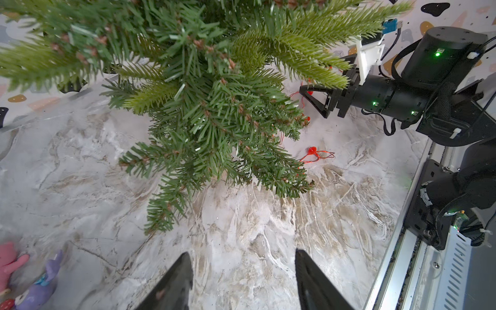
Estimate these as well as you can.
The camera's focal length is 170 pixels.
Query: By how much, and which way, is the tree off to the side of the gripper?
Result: left by 0.037 m
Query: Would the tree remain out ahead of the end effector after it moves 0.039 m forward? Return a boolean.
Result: true
